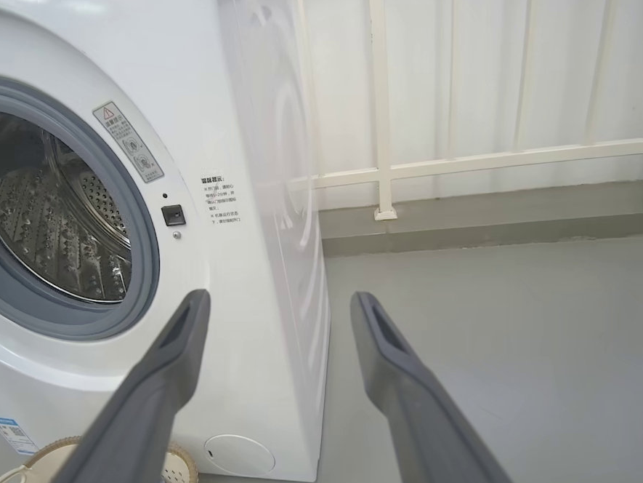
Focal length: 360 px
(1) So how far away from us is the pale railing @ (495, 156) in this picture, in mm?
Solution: Approx. 1113 millimetres.
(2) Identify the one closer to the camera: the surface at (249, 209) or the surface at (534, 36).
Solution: The surface at (249, 209).
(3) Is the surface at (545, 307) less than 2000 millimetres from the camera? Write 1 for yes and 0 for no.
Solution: 1
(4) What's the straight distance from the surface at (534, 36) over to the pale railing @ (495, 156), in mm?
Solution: Approx. 314 millimetres.
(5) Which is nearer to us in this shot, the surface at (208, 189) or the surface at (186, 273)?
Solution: The surface at (208, 189).
